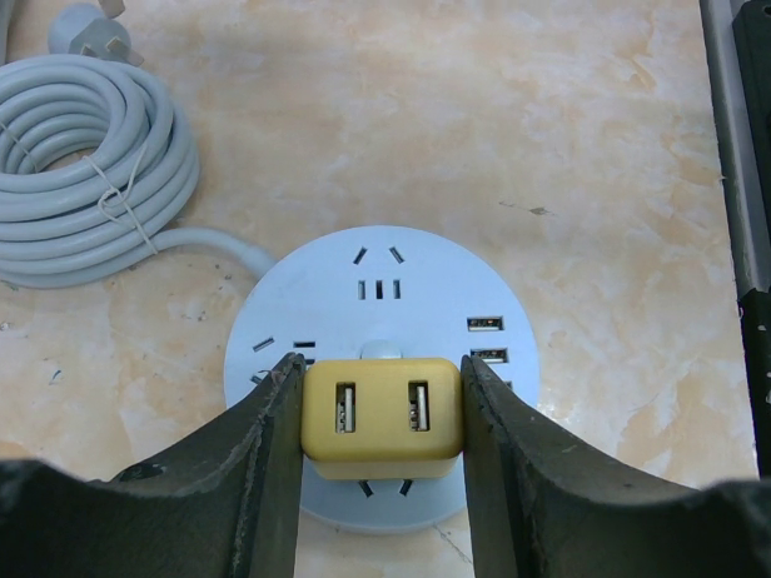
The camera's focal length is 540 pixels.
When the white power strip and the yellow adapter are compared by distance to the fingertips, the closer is the yellow adapter.
